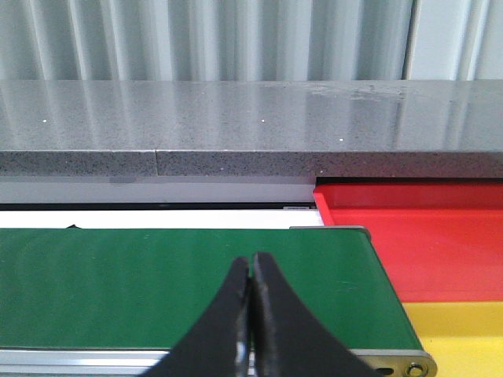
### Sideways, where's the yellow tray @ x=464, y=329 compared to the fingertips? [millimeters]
182 millimeters to the right.

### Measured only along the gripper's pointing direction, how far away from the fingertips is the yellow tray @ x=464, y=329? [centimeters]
Around 16.5 centimeters.

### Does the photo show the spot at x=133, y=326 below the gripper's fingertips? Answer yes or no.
Yes.

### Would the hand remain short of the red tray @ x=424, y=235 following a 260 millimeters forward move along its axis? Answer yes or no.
Yes.

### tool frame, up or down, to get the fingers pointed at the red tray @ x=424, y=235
Down.

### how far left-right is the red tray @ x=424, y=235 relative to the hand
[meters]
0.219 meters to the right.

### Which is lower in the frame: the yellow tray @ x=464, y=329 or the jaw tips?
The yellow tray @ x=464, y=329.

